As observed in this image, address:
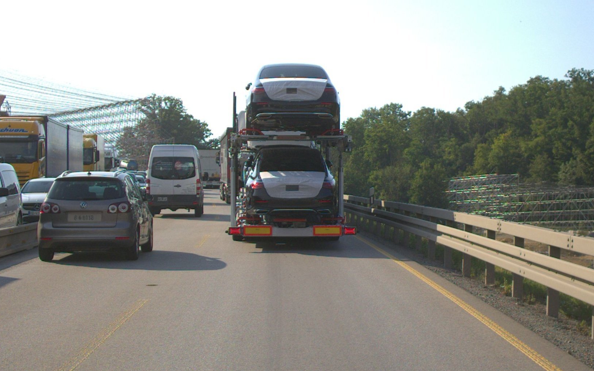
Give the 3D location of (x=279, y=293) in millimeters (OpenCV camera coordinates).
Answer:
(-213, 1333, 15547)

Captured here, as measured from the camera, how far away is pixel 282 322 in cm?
1252

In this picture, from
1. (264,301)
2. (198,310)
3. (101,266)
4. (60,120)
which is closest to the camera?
(198,310)

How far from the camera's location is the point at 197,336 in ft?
37.8

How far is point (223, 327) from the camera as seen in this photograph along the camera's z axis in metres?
12.1

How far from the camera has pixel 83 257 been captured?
2186 centimetres

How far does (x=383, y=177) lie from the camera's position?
3359 centimetres

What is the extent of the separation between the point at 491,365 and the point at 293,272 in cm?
908

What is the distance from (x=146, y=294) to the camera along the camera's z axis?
608 inches

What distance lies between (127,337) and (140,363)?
5.28 feet

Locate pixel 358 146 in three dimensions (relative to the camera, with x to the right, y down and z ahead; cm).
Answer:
(129, -81, 2588)

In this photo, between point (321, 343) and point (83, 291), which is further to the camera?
point (83, 291)

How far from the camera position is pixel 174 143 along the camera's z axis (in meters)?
44.3

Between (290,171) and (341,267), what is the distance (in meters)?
4.78

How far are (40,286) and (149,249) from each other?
271 inches

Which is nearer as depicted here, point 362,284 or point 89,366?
point 89,366

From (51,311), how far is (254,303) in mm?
2322

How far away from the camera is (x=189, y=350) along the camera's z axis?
10.5 m

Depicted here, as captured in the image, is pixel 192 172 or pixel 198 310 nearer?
pixel 198 310

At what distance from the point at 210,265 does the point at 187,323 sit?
25.8ft

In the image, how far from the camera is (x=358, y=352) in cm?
1045

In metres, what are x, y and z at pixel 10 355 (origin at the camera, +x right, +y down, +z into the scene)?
(-2.35, 1.39, 10.25)

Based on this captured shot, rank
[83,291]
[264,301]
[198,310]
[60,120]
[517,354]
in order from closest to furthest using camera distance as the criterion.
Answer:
1. [517,354]
2. [198,310]
3. [264,301]
4. [83,291]
5. [60,120]
